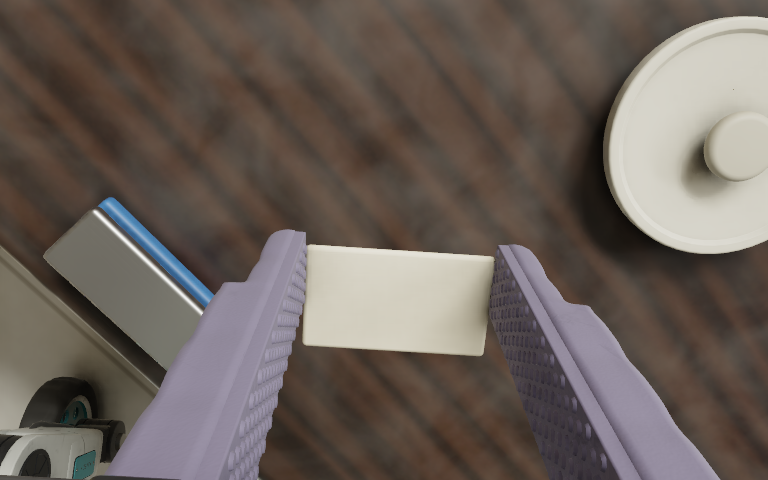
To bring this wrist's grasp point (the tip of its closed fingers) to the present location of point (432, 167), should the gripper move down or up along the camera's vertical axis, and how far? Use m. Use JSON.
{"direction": "up", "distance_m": 0.048}

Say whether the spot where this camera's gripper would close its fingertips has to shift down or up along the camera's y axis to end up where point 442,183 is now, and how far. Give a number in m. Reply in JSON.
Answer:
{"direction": "up", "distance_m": 0.040}

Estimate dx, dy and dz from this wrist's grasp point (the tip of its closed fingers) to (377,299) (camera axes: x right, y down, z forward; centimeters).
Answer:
(-0.7, 0.8, -0.1)

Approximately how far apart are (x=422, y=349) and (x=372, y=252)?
0.04m

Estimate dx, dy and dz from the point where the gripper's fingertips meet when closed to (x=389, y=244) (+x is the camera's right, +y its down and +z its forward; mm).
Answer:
(-2, -8, 139)

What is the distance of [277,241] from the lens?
190 mm

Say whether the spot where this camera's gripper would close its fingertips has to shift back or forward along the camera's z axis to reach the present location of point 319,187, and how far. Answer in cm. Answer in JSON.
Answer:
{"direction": "forward", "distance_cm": 12.9}

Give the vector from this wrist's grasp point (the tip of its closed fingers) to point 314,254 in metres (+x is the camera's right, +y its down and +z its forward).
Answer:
(-0.027, -0.006, -0.006)

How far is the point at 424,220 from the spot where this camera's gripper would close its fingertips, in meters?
0.14

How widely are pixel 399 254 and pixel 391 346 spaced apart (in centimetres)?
3.2

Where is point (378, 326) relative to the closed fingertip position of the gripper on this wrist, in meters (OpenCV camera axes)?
(-0.007, 0.018, 0.002)

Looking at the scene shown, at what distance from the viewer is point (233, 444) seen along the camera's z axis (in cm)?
10.3

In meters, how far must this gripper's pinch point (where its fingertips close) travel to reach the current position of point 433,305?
0.01

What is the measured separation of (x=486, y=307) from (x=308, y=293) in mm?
57

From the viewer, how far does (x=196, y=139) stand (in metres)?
0.33

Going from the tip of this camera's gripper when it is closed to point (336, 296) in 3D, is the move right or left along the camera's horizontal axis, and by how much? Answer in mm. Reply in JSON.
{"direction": "left", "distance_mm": 20}

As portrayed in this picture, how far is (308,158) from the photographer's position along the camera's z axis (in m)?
0.33

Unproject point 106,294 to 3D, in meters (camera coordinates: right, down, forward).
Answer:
(-0.141, 0.028, 0.329)

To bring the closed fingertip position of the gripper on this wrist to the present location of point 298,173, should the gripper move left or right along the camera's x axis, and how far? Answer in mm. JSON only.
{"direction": "left", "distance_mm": 49}

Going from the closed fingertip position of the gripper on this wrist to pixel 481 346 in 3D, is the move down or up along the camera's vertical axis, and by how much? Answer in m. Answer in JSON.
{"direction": "down", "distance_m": 0.024}
